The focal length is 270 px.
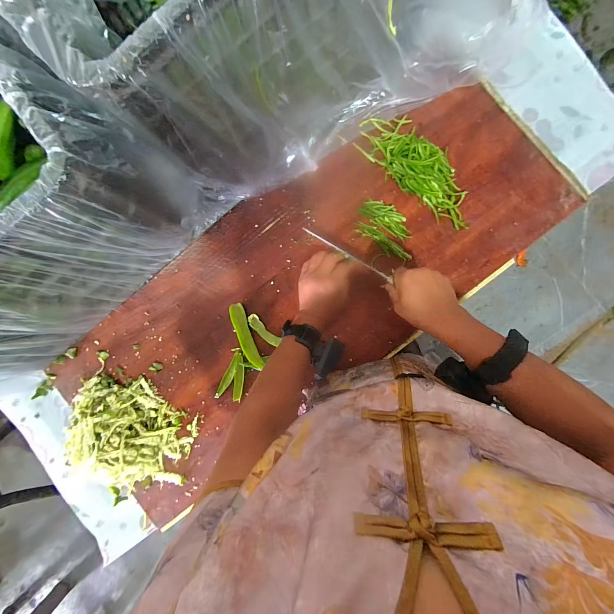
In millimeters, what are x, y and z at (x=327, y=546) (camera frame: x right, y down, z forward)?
(13, 147, 164)

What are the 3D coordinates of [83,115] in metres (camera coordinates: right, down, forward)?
(-0.245, -0.211, 0.294)

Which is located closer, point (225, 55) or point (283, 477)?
point (283, 477)

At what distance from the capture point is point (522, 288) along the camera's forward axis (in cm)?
116.2

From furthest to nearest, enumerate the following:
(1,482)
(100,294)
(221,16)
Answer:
(1,482) → (100,294) → (221,16)

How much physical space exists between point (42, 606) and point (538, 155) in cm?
226.3

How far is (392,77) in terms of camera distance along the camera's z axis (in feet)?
1.355

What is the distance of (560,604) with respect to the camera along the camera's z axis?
13.5 cm

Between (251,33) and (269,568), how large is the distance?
18.34 inches

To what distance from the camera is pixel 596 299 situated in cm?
113.4

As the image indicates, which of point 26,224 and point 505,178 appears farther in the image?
point 505,178

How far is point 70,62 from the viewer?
23.7 centimetres

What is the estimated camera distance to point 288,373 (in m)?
0.380

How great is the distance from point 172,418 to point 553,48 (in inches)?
37.57

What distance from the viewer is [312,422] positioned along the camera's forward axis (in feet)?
0.862

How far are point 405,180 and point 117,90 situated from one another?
1.392ft

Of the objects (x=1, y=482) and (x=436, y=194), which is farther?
(x=1, y=482)

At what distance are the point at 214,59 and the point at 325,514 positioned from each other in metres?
0.423

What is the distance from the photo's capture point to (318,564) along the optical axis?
0.157 m

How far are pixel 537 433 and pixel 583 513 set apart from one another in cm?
7.4

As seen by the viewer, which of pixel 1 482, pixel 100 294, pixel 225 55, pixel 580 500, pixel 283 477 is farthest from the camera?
pixel 1 482

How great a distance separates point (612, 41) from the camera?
3.858 feet

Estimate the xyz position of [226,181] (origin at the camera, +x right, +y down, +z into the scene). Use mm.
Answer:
(-121, -189, 402)
